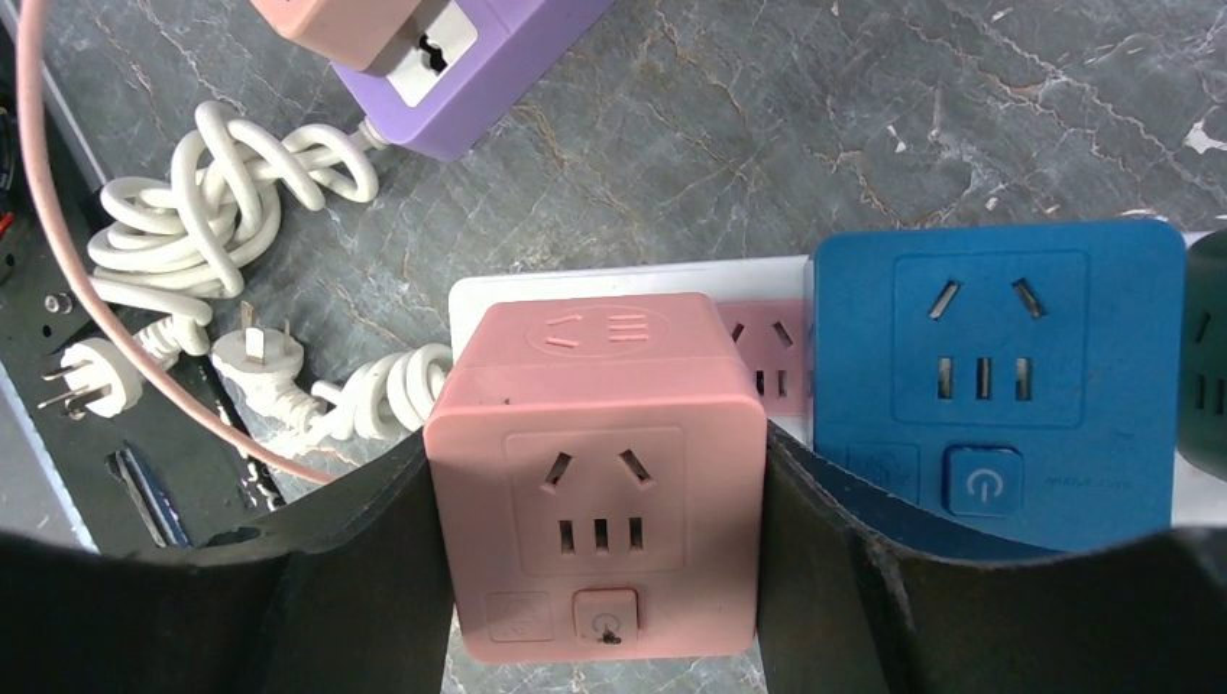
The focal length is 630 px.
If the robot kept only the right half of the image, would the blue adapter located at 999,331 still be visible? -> Yes
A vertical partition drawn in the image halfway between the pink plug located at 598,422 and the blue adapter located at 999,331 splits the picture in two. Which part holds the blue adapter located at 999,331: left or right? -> Right
